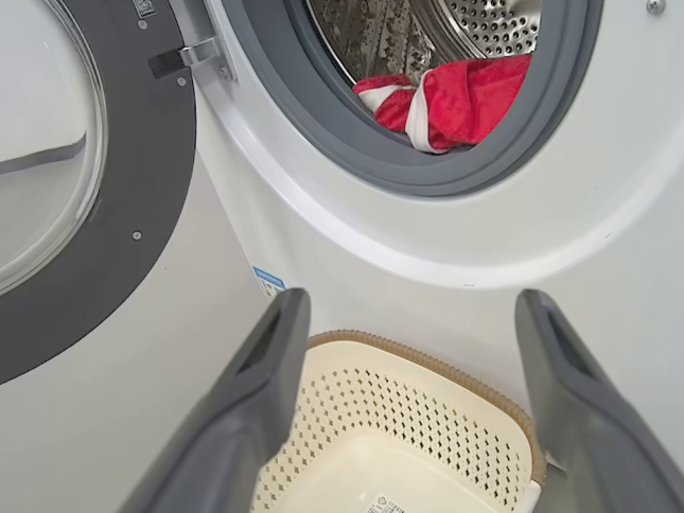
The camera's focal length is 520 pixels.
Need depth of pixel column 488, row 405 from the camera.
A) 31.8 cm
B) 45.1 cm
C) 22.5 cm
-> B
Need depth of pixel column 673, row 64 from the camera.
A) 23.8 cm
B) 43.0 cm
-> A
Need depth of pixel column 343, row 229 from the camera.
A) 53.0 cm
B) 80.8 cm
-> A
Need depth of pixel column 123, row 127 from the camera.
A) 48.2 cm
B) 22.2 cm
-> A
